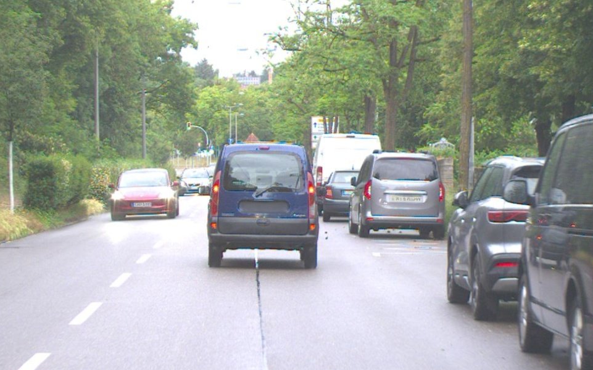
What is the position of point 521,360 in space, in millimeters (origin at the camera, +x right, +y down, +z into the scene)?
(1777, 1380, 16740)

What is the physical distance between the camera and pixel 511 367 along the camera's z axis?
1593cm

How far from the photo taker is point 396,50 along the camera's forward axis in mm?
77111

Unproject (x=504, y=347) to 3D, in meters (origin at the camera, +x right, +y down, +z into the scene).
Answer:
(1.75, 1.36, 17.81)

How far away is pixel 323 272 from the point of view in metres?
29.0

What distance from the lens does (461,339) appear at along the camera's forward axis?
60.5 ft

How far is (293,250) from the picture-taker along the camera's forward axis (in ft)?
101

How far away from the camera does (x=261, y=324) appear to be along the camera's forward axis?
774 inches

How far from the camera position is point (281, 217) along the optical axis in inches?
1179

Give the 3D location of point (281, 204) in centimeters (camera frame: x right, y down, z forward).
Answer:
(-21, 28, 2996)

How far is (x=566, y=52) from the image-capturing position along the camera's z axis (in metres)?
48.8

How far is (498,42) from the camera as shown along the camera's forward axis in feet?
210
